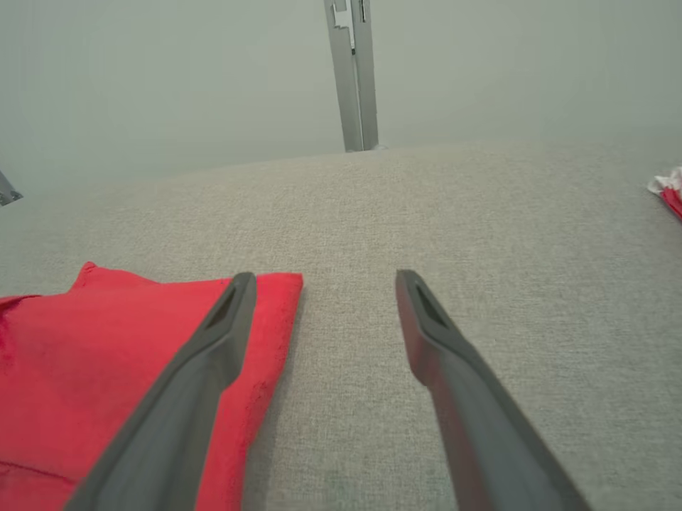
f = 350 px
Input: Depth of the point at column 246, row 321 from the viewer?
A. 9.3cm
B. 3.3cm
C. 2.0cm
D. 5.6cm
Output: A
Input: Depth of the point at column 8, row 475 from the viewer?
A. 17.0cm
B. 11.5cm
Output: A
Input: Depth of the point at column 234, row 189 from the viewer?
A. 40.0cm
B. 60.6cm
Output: A
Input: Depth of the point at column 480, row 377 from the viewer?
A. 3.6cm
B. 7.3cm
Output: B
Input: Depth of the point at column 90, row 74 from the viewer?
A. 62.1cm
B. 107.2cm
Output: A
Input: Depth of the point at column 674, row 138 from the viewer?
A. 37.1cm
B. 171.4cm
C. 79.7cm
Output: A
